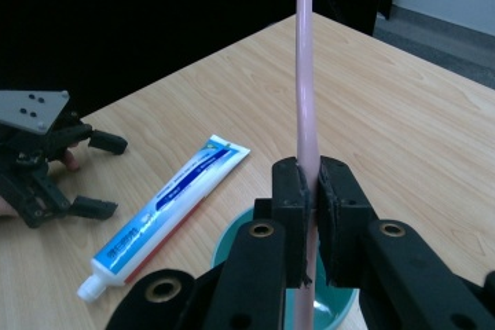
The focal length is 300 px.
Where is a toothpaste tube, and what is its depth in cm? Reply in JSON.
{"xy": [120, 257], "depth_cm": 26.2}
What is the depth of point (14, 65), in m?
0.55
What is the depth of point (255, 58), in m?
0.49
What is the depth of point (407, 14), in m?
1.56
